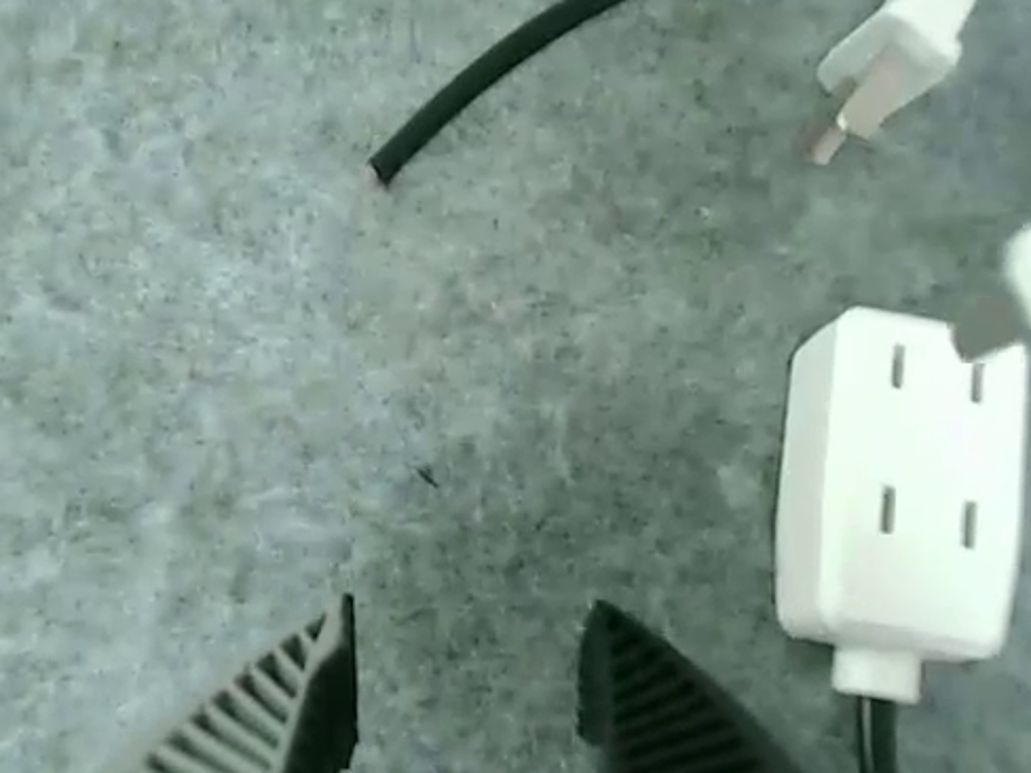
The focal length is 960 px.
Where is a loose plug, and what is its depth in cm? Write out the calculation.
Position in the image: (890, 53)
Opposite edges: (863, 22), (932, 87)
Apparent span = √((932 − 863)² + (87 − 22)²) = 95 px
True span ≈ 1.3 cm
Distance from the camera = focal length × true span / apparent span = 960 × 1.3 / 95 = 13.1 cm
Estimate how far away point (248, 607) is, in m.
0.135
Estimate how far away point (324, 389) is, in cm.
13.9
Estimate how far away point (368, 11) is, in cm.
14.4
